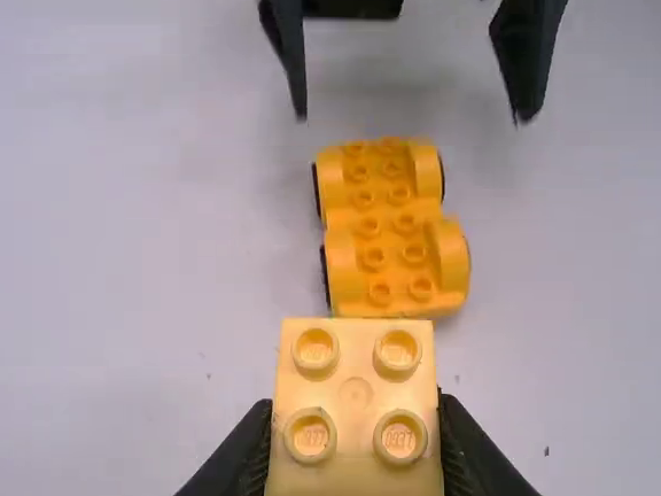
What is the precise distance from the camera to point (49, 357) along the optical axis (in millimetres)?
189

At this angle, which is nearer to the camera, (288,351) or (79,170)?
(288,351)

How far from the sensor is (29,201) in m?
0.24

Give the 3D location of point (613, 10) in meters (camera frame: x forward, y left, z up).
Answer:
(0.316, -0.205, 0.172)

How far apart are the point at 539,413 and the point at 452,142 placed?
0.15 metres

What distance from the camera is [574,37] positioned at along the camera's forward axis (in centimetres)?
29.9

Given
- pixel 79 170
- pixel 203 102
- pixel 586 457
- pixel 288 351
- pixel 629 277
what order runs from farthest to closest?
pixel 203 102
pixel 79 170
pixel 629 277
pixel 586 457
pixel 288 351

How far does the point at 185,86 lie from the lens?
0.947 ft

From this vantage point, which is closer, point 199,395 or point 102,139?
point 199,395

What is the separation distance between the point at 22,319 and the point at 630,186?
297 mm

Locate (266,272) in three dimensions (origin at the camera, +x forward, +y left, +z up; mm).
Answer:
(207, 29, -11)

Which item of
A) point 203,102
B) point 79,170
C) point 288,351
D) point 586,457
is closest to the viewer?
point 288,351

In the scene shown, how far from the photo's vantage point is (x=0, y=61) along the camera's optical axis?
0.32m

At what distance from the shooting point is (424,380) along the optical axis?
8.6cm

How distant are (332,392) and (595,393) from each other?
0.13 m

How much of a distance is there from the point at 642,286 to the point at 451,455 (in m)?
0.17

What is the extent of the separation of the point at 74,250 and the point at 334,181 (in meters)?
0.13

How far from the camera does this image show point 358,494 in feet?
0.25

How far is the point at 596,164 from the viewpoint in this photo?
0.23m

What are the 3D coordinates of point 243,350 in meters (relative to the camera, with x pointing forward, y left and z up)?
(0.186, 0.036, -0.042)

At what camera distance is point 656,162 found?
231 mm

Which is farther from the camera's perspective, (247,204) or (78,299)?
(247,204)

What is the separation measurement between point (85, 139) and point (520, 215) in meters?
0.24
